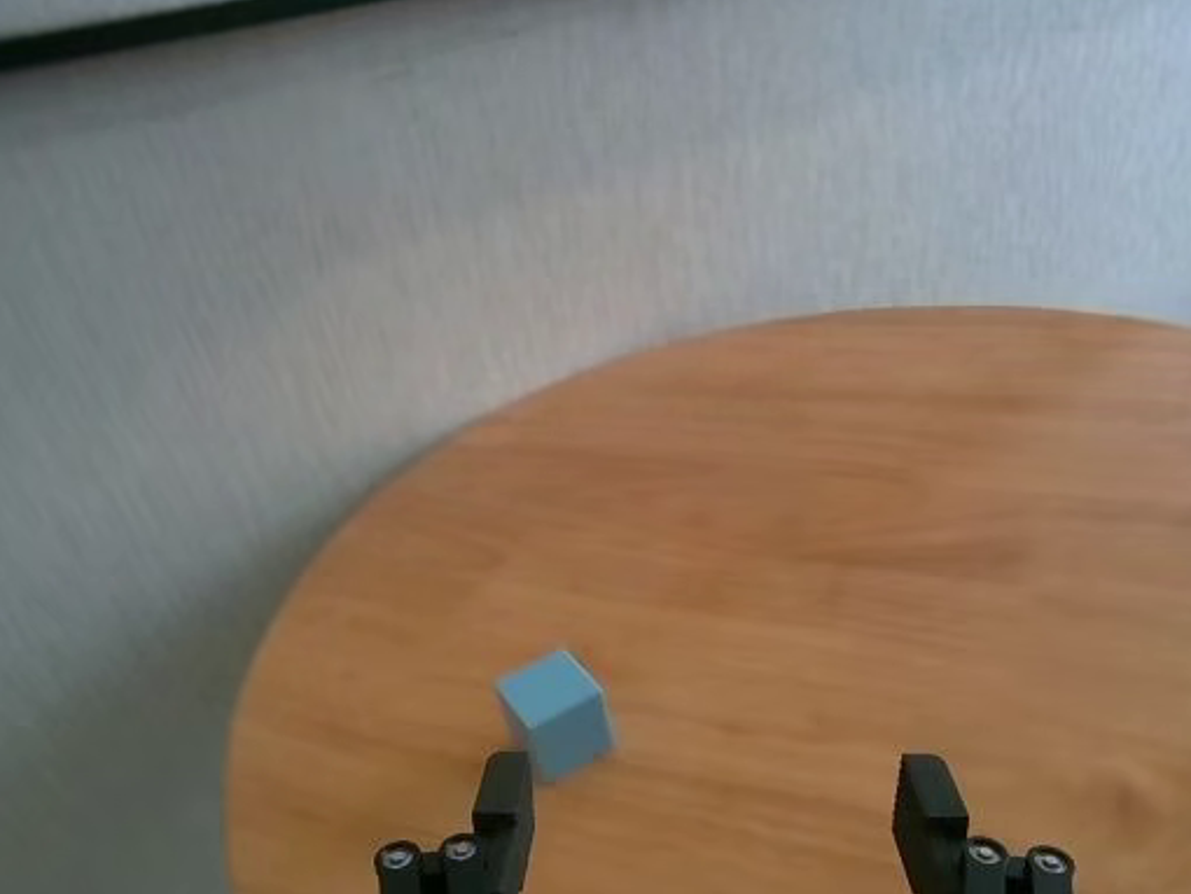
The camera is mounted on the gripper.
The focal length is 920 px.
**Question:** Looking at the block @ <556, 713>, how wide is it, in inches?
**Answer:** Around 1.4 in, I'd say.

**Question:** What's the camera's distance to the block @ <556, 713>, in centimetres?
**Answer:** That's 32.0 cm.

